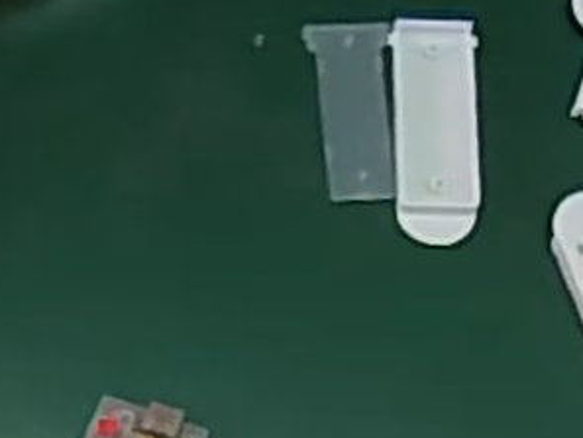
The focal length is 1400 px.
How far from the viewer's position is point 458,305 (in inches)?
13.26

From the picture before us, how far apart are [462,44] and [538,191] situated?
0.143ft

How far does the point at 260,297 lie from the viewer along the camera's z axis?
0.33 metres

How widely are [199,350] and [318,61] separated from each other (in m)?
0.08

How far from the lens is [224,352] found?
0.33 metres

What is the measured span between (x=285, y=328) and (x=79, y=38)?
0.298 ft

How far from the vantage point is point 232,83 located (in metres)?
0.35

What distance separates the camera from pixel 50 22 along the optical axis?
35.4cm

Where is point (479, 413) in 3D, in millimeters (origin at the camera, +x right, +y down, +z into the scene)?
(44, 46, 331)

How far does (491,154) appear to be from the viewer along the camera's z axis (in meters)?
0.34

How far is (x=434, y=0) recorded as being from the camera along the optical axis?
1.189 feet

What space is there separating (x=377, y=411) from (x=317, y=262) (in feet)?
0.13

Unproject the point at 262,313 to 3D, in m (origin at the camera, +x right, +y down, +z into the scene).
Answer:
(-0.007, 0.022, 0.334)

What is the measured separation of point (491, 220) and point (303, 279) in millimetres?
48

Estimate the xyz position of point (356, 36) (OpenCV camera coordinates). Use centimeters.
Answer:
(1.6, -4.6, 35.8)

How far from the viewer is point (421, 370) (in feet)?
1.09

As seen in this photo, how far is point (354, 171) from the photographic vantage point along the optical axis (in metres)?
0.34

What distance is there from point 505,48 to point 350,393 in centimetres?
9.7
